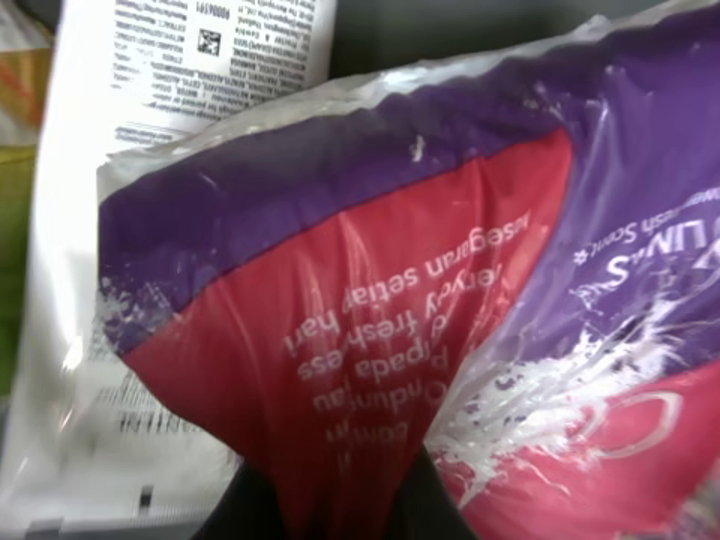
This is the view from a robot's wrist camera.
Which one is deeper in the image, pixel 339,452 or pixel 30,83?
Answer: Pixel 30,83
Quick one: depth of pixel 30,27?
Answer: 106 millimetres
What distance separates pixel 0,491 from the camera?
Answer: 117 millimetres
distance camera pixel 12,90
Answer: 104 millimetres
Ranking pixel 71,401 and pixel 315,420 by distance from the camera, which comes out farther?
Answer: Pixel 71,401
